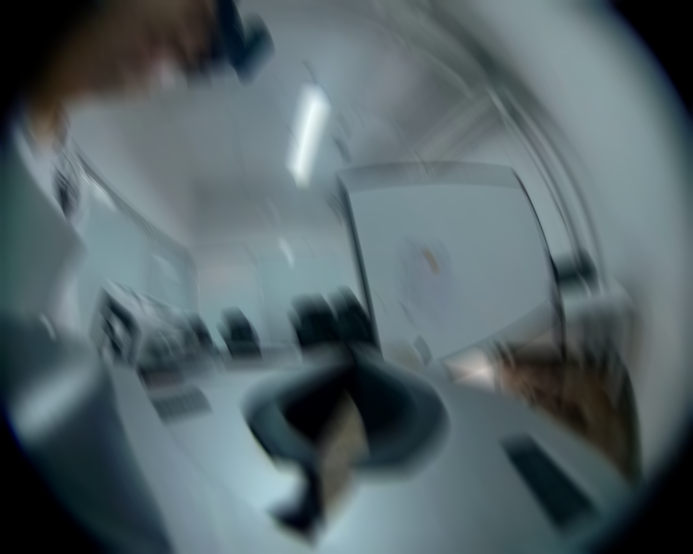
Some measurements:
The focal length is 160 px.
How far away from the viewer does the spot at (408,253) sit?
2.0ft
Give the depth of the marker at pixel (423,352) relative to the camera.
1.5ft
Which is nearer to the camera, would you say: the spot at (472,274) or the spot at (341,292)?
the spot at (472,274)
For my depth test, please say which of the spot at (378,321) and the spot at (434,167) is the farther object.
the spot at (434,167)
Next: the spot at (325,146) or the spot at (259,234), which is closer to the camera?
the spot at (325,146)
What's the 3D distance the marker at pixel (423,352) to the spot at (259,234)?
10.9ft
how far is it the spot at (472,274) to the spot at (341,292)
9.3ft
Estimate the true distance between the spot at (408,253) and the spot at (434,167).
7.9ft
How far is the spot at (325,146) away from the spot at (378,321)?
9.7ft
